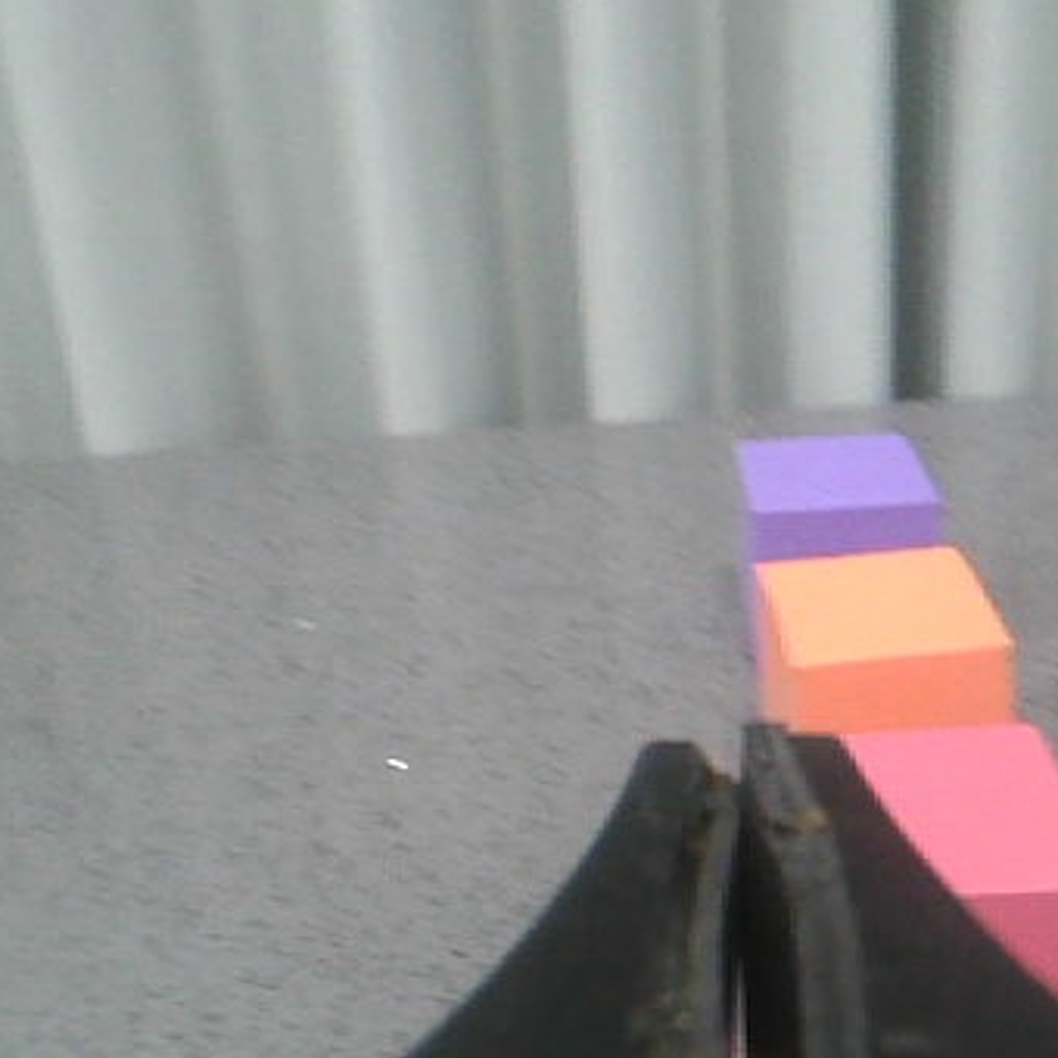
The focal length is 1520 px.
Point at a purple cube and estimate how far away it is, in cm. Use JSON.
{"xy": [826, 496], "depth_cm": 49.5}
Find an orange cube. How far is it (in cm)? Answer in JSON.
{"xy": [879, 639], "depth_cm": 40.4}
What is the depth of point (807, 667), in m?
0.40
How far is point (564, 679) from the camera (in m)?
0.51
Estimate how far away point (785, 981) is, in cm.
9.4
